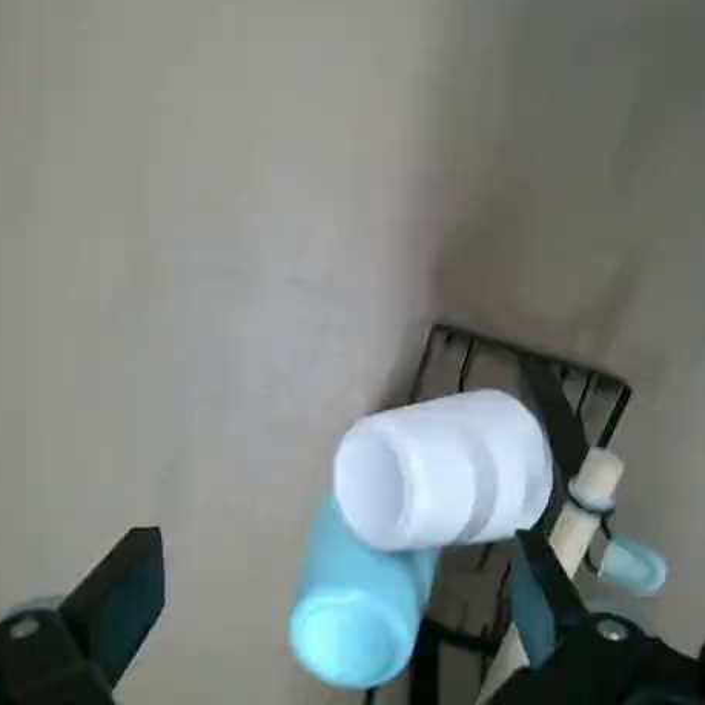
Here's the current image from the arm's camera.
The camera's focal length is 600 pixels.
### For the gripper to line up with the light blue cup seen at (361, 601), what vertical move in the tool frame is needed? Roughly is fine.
Just 3 inches down.

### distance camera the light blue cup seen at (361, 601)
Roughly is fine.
I'd estimate 10 inches.

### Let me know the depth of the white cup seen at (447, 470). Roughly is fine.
10 inches.

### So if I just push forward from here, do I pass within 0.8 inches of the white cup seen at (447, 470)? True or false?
false

